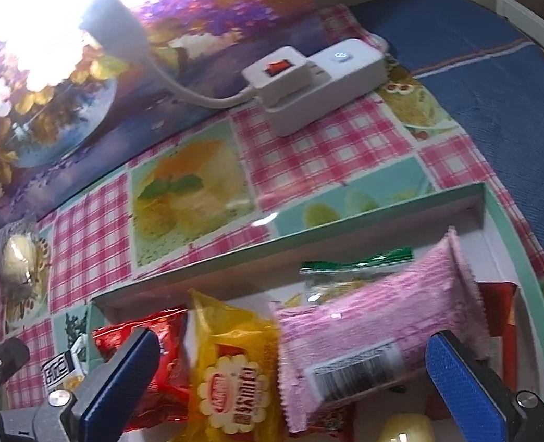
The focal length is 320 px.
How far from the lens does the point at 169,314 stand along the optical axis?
20.9cm

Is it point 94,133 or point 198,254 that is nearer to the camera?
point 198,254

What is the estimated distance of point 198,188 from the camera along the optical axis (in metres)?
0.266

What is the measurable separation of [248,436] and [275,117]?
0.727ft

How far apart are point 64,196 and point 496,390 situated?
41.5 centimetres

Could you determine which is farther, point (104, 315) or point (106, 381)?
point (104, 315)

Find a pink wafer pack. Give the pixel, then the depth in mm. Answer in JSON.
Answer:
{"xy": [379, 333], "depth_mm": 120}

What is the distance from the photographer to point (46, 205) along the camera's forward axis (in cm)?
32.8

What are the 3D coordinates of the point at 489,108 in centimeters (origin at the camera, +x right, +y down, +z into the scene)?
(18.3, -9.9, 21.5)

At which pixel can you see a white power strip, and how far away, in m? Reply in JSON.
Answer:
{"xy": [311, 78], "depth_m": 0.234}

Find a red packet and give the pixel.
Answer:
(160,349)

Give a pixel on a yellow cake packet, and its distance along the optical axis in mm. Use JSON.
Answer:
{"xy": [238, 385], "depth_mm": 143}

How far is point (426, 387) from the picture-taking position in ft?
0.473

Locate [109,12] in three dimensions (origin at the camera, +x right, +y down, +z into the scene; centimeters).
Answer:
(-10.2, -13.0, 14.8)

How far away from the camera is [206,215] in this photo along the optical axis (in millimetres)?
250

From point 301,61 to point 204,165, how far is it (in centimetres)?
12.1

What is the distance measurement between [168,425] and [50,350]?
16.5 cm

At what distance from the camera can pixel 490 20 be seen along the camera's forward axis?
26.5cm

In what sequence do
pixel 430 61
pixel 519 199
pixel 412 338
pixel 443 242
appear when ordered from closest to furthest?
pixel 412 338, pixel 443 242, pixel 519 199, pixel 430 61

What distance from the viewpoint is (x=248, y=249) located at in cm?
19.2

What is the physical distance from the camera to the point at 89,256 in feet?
0.906
